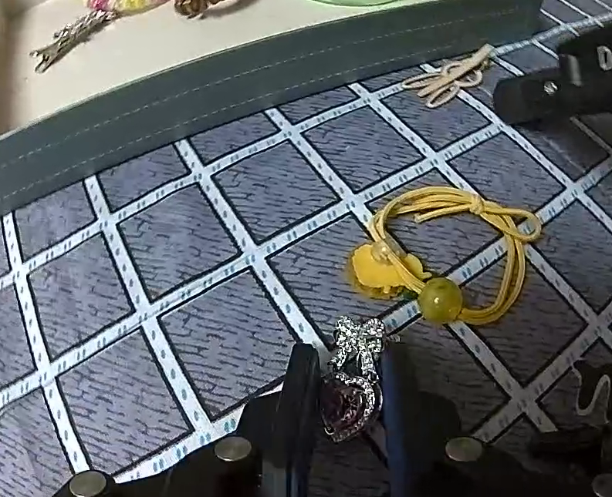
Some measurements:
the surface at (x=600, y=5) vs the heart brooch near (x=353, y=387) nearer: the heart brooch near (x=353, y=387)
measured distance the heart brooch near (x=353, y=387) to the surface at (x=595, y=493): 7.4 cm
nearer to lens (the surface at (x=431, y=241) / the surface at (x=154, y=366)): the surface at (x=154, y=366)
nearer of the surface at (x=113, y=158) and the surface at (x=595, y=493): the surface at (x=595, y=493)
